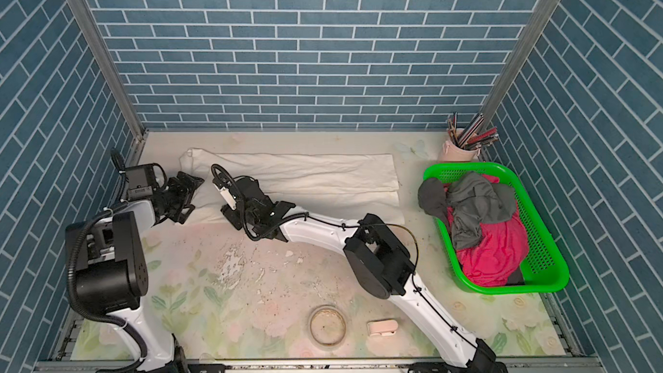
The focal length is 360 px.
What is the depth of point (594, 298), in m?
0.796
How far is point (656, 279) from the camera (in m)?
0.655
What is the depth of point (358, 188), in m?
1.076
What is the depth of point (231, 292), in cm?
87.9
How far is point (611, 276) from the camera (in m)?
0.749
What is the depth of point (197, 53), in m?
1.042
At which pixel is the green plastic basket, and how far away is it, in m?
(548, 270), 0.863 m
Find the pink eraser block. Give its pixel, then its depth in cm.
(375, 327), 80.9 cm
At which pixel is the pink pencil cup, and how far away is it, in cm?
(449, 152), 106.4 cm
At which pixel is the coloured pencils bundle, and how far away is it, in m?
(471, 134), 1.072 m
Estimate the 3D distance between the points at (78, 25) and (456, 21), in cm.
101.0
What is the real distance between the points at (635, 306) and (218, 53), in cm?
112.9
